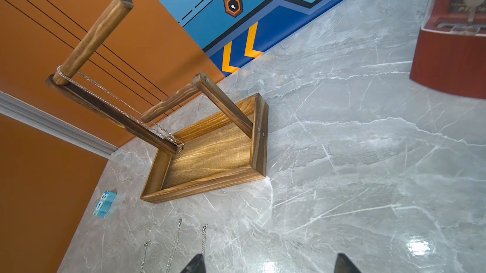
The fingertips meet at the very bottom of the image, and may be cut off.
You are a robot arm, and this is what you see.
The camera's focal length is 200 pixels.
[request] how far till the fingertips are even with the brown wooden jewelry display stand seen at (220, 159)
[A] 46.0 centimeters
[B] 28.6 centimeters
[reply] B
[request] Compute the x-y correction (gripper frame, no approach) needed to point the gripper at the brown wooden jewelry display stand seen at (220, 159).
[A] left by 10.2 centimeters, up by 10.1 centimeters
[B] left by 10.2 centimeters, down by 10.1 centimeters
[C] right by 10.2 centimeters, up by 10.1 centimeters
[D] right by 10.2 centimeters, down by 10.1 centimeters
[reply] B
